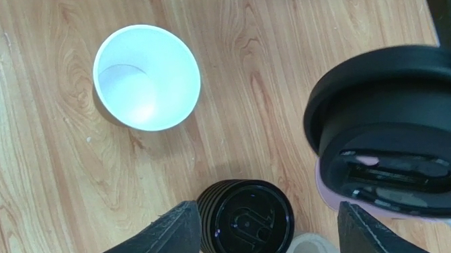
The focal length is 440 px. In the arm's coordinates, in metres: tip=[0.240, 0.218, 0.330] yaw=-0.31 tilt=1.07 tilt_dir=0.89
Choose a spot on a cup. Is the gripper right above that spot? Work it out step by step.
Cup: at (146, 80)
Going straight down, the gripper lands at: (92, 202)
Offset right in the image ≈ 0.047 m
Offset up in the image ≈ 0.124 m
Image right, in the arm's axes = (cos(yaw), sin(yaw)) = (cos(-0.31), sin(-0.31)) = (0.952, -0.305)
Image up, in the arm's axes = (-sin(yaw), cos(yaw)) = (0.305, 0.952)
Move = offset right × image right + offset up × image up = 0.047 × (0.952, -0.305) + 0.124 × (0.305, 0.952) = (0.083, 0.104) m
Goal = tip + move = (0.240, 0.218) + (0.083, 0.104) = (0.323, 0.322) m
Distance to move = √(0.083² + 0.104²) = 0.133 m
Lined up (within 0.02 m)? 0.133 ≥ 0.02, so no
